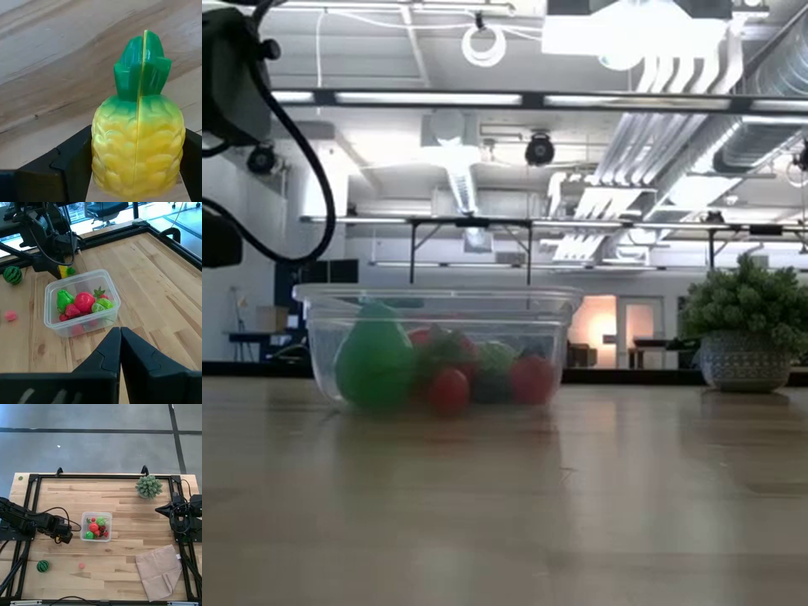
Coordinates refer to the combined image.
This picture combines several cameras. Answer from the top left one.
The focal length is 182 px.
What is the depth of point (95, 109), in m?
0.108
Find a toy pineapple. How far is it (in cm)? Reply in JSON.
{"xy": [137, 140], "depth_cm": 7.5}
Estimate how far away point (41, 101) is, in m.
0.106
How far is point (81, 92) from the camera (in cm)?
10.5
